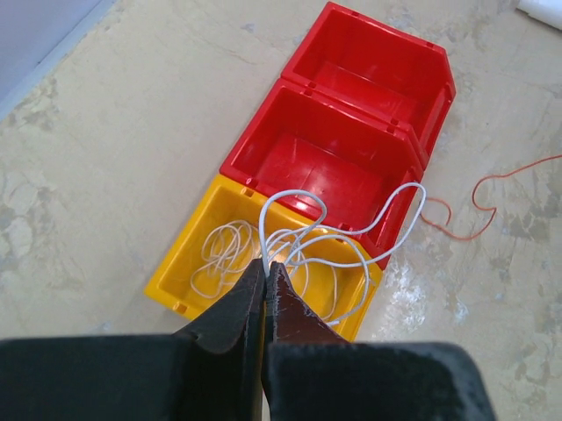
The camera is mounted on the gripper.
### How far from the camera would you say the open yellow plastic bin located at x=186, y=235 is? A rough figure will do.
29 centimetres.

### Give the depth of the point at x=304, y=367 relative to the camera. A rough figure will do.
3 centimetres.

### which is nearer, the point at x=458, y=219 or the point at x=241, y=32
The point at x=458, y=219.

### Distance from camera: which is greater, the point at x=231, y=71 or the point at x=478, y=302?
The point at x=231, y=71.

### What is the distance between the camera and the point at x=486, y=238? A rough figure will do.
38 centimetres.

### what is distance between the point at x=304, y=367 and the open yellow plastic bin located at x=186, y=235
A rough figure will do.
27 centimetres.

